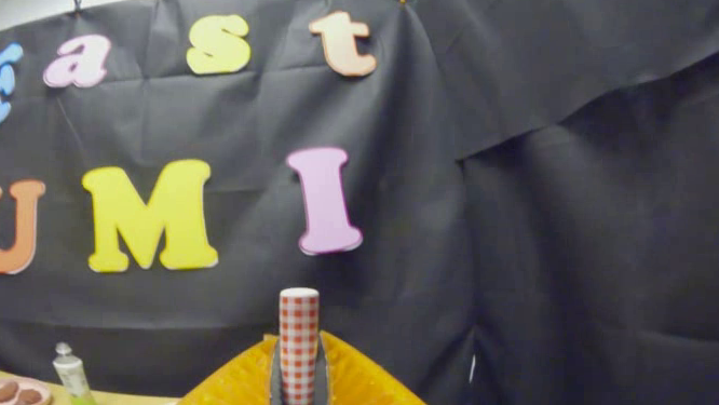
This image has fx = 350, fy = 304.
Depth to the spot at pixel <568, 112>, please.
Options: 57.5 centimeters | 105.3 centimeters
57.5 centimeters
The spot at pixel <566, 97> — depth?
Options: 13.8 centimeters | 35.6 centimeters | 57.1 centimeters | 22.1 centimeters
57.1 centimeters
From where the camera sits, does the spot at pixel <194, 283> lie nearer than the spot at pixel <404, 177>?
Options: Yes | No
Yes
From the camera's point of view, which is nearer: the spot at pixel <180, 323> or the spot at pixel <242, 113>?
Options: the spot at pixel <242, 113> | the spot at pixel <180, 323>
the spot at pixel <180, 323>
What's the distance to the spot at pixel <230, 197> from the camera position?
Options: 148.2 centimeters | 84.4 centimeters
84.4 centimeters
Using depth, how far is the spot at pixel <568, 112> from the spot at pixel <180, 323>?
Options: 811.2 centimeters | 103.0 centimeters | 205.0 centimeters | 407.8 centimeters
103.0 centimeters
